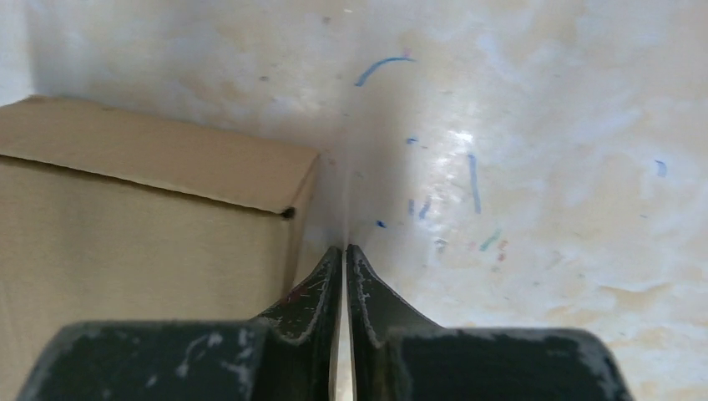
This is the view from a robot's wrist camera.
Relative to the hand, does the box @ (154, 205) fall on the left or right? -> Left
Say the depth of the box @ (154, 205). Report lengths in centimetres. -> 8.8 cm
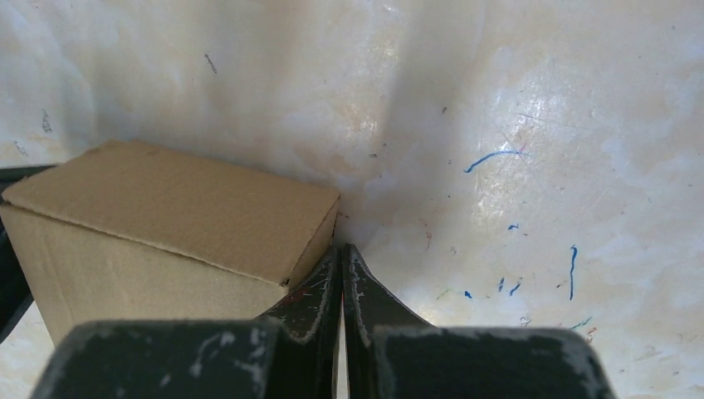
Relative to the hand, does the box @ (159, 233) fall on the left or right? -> Left
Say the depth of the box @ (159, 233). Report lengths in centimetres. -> 10.4 cm
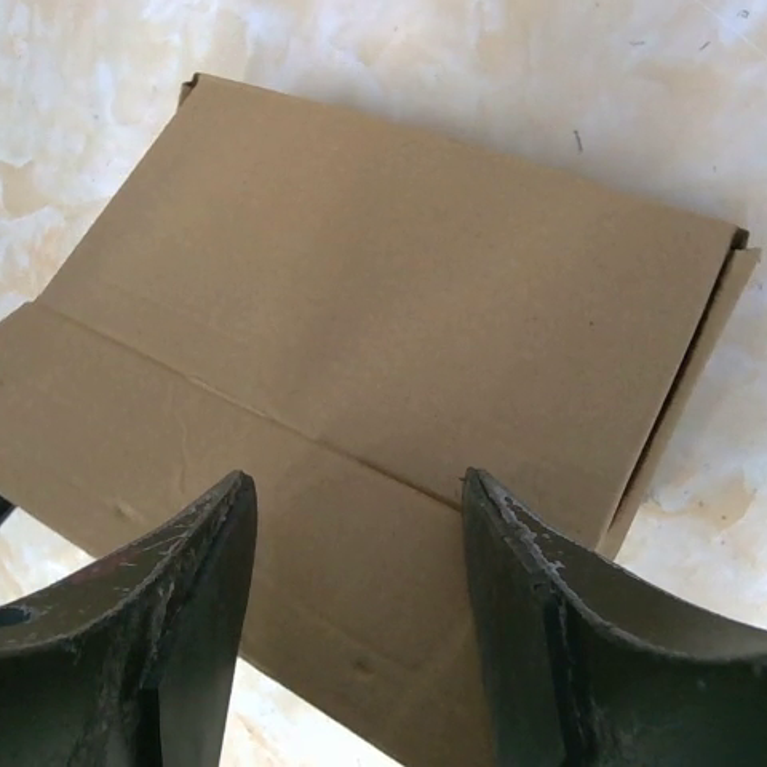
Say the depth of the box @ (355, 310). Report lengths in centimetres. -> 17.9 cm
